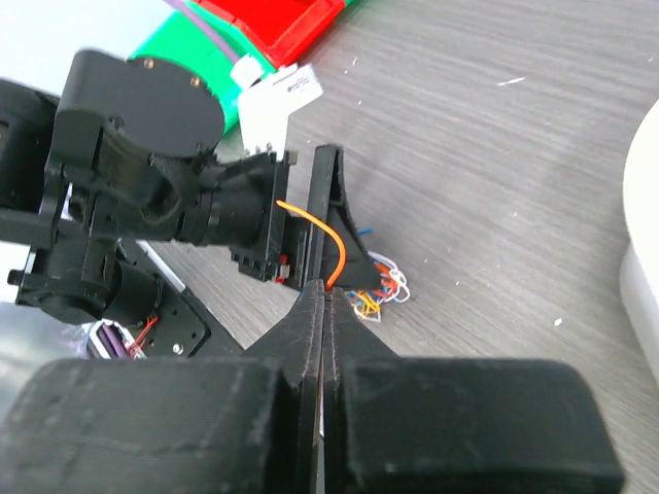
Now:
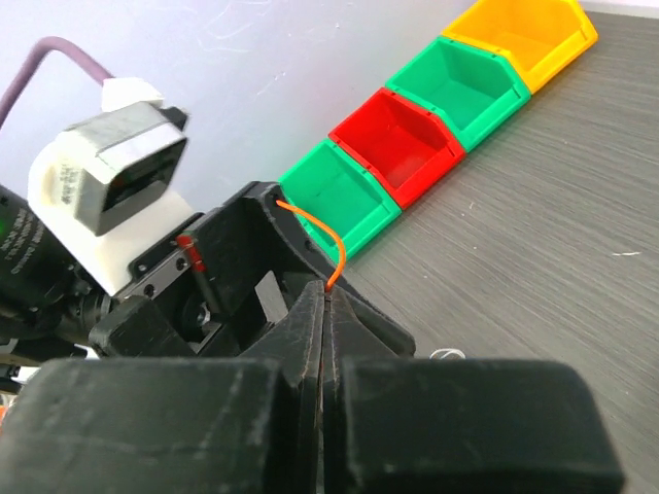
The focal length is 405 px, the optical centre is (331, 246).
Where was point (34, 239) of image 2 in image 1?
moved
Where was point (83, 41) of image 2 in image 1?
out of view
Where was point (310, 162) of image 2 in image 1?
[168, 29]
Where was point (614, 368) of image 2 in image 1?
[503, 194]
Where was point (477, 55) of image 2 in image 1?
out of view
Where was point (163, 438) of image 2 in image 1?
on the gripper
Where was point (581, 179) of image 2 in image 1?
[465, 17]
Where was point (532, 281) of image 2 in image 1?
[420, 124]
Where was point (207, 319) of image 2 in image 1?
moved
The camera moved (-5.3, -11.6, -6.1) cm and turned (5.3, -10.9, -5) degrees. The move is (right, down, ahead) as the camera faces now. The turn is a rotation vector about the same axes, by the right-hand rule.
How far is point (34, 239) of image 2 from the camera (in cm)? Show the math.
Same point in image 1: it moved, so can't triangulate
Depth: about 18.4 cm
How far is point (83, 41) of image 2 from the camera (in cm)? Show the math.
Same point in image 1: out of view, so can't triangulate
Depth: about 49.0 cm
